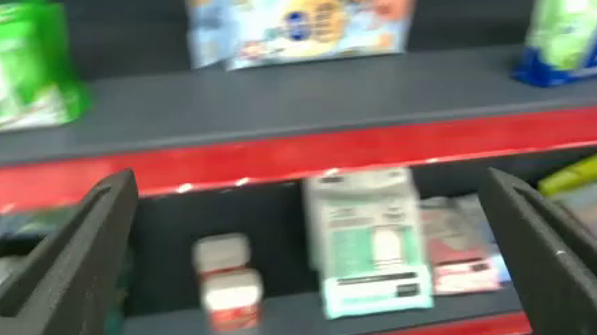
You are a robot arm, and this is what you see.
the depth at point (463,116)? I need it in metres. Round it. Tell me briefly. Point (463,116) has a depth from the camera of 0.45 m.
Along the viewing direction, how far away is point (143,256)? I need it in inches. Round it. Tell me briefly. The camera is separated from point (143,256) by 32 in.
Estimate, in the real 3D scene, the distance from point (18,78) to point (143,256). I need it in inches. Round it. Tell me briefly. The distance of point (18,78) from point (143,256) is about 19 in.
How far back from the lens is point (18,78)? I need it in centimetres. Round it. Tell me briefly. Relative to the camera, point (18,78) sits at a depth of 39 cm.
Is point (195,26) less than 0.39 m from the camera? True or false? False.
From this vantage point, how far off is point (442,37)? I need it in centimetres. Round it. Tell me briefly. The distance between the lens and point (442,37) is 61 cm.
